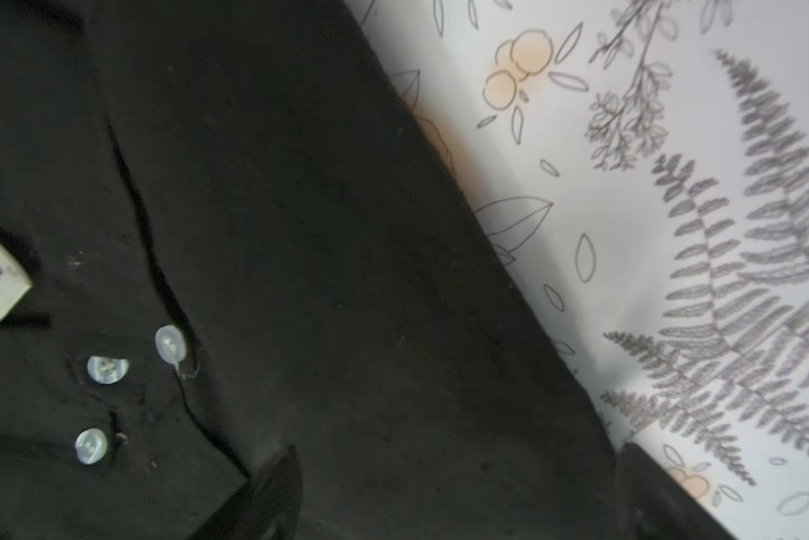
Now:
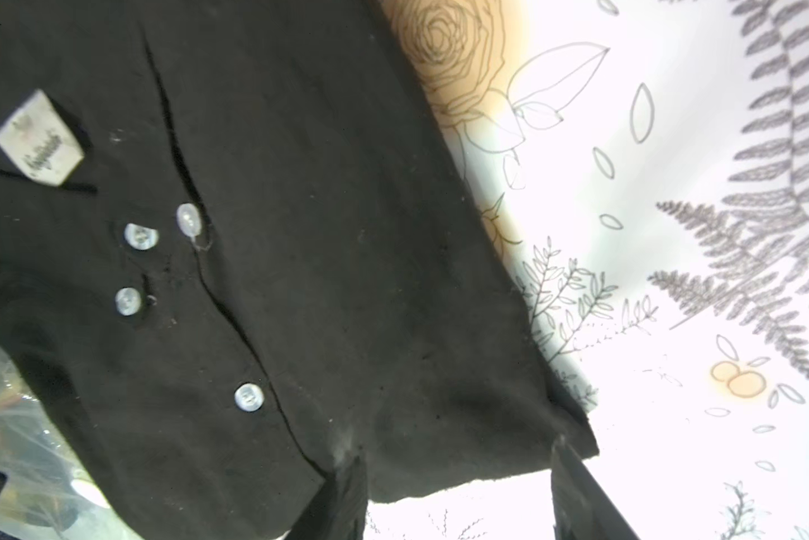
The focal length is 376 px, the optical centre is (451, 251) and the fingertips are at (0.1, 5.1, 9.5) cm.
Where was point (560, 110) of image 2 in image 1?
[512, 251]
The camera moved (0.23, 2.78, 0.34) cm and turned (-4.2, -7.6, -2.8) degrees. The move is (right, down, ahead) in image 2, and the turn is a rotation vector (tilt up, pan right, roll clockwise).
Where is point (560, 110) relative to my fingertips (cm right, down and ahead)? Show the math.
Same point in image 1: (512, 251)
Lens distortion: small
Corrected for the turn = (512, 251) rotated by (4.2, 7.6, 2.8) degrees = (565, 227)
Disparity in y = 227 − 110 = 117 px
Pixels from centre = 227 − 251 = -24 px
Depth = (focal length × move down − pixels from centre × move ahead) / disparity = (376 × 2.78 − (-24) × 0.34) / 117 = (1045.28 − (-8.16)) / 117 = 1053.44 / 117 = 9.0 cm
Right of the camera ≈ 2.6 cm
Down from the camera ≈ -3.2 cm
From the fingertips = (right, down, depth) − fingertips = (2.6, -3.2, 9.0) − (0.1, 5.1, 9.5) = (2.5, -8.3, -0.5) cm
Would closing now pinch that exact spot? no
